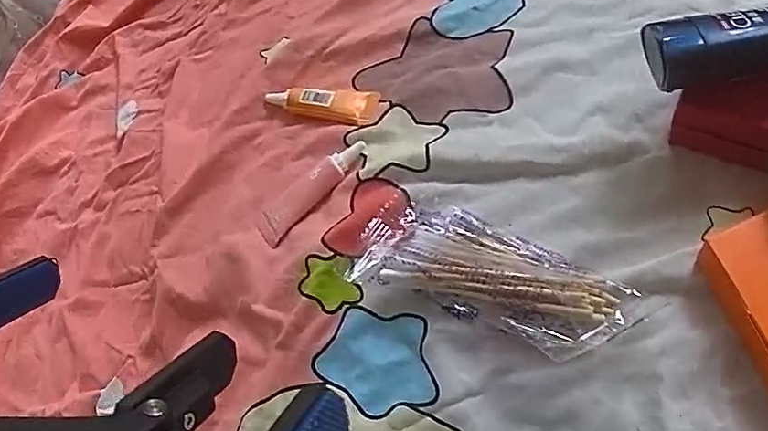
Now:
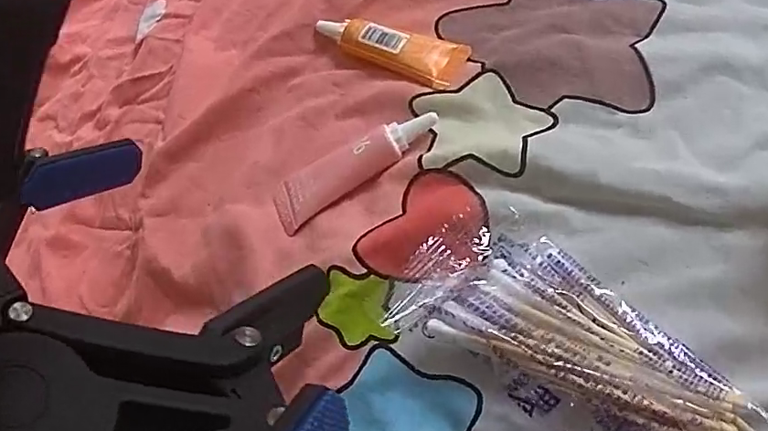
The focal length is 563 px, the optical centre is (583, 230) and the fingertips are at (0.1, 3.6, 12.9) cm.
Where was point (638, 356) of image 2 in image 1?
[525, 264]
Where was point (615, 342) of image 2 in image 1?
[508, 258]
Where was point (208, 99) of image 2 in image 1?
[192, 166]
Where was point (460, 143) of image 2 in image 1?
[383, 158]
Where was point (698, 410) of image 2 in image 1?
[573, 289]
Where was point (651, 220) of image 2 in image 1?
[522, 179]
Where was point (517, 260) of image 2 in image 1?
[434, 222]
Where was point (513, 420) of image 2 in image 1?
[451, 329]
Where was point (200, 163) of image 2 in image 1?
[194, 213]
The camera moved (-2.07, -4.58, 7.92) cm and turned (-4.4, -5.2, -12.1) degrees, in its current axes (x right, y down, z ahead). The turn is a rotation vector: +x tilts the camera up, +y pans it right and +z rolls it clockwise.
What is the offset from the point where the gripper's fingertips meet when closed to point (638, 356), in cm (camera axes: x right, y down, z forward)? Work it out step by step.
Match in image 1: (525, 264)
Lens distortion: small
With the camera's turn undone = (525, 264) rotated by (4.4, 5.2, 12.1) degrees = (575, 213)
Parallax in y = 213 - 356 = -143 px
Pixels from centre = 213 - 230 = -17 px
Depth = (focal length · move down - pixels from centre · move ahead) / parallax = (563 · (-4.58) - (-17) · 7.92) / (-143) = (-2578.54 - (-134.64)) / (-143) = -2443.9 / (-143) = 17.1 cm
Right of the camera = (x - centre x) · depth / focal length = (638 - 583) · 17.1 / 563 = 1.7 cm
Down from the camera = (y - centre y) · depth / focal length = (356 - 230) · 17.1 / 563 = 3.8 cm
Offset = (right, down, depth) - fingertips = (1.7, 3.8, 17.1) - (0.1, 3.6, 12.9) = (1.6, 0.2, 4.2) cm
Between the fingers? no
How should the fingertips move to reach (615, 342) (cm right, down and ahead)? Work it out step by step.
Match in image 1: (508, 258)
Lens distortion: small
With the camera's turn undone = (508, 258) rotated by (4.4, 5.2, 12.1) degrees = (560, 204)
Parallax in y = 204 - 342 = -138 px
Pixels from centre = 204 - 230 = -26 px
Depth = (focal length · move down - pixels from centre · move ahead) / parallax = (563 · (-4.58) - (-26) · 7.92) / (-138) = (-2578.54 - (-205.92)) / (-138) = -2372.62 / (-138) = 17.2 cm
Right of the camera = (x - centre x) · depth / focal length = (615 - 583) · 17.2 / 563 = 1.0 cm
Down from the camera = (y - centre y) · depth / focal length = (342 - 230) · 17.2 / 563 = 3.4 cm
Offset = (right, down, depth) - fingertips = (1.0, 3.4, 17.2) - (0.1, 3.6, 12.9) = (0.9, -0.2, 4.3) cm
Between the fingers? no
